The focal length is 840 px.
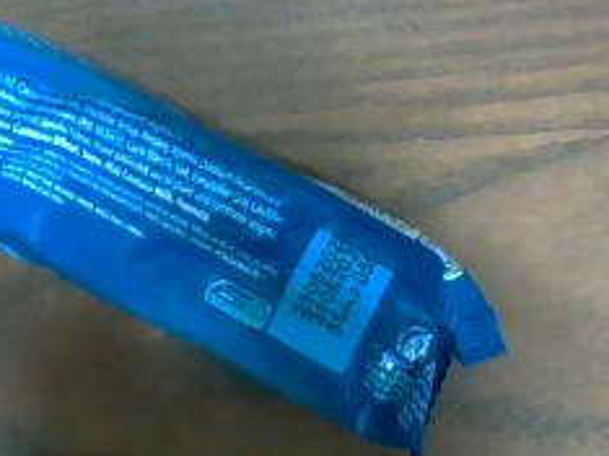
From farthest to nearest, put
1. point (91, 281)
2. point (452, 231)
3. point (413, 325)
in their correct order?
point (452, 231)
point (91, 281)
point (413, 325)

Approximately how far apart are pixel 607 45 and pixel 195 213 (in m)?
0.13

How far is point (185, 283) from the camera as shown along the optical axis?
0.17m

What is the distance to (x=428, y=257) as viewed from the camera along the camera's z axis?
0.17 m

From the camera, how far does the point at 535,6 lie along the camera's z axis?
23.6 cm

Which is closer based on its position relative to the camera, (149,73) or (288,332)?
(288,332)

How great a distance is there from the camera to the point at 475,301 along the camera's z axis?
0.19 metres

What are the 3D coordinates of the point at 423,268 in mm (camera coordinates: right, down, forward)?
(23, 8, 166)

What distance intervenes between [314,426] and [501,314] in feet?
0.17

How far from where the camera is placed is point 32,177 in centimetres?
17.6

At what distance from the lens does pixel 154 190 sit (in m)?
0.17

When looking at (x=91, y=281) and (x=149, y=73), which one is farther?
(x=149, y=73)

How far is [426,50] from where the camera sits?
0.23 m

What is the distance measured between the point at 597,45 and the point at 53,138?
0.489ft

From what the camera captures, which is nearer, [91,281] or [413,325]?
[413,325]

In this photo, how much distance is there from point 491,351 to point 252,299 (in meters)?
0.06

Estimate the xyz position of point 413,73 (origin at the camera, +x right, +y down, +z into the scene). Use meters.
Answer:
(0.029, -0.042, 0.227)

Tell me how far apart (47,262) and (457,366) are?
0.10m

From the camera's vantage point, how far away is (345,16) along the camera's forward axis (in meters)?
0.23

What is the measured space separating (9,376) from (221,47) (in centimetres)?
10.1

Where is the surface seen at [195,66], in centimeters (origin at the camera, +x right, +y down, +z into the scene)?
(-3.0, -4.4, 22.6)

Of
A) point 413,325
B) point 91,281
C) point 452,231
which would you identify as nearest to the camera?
point 413,325

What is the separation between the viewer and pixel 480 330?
19.0cm
